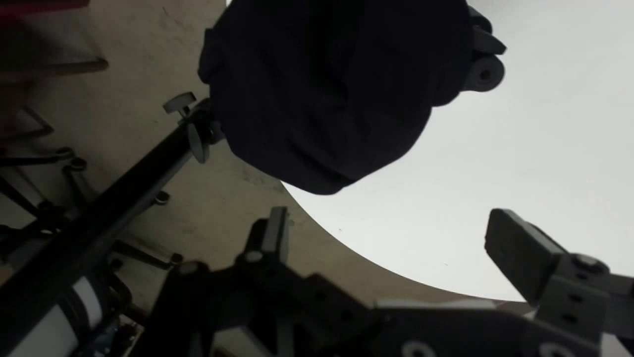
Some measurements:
<question>Work out whether point (x=554, y=328) or point (x=447, y=129) is the more distant one.</question>
<answer>Point (x=447, y=129)</answer>
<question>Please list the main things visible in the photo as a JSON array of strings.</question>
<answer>["white round table", "dark cloth", "black gripper fingers", "black pole with knobs", "chair bases with casters", "floor"]</answer>
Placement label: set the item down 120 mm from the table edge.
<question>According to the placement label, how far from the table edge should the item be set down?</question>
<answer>120 mm</answer>
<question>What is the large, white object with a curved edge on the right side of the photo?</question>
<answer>A round tabletop</answer>
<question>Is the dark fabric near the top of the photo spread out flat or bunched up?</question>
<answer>The dark fabric is bunched up.</answer>
<question>Which is the far one, point (x=540, y=315) or the spot at (x=327, y=94)?</question>
<answer>The spot at (x=327, y=94)</answer>
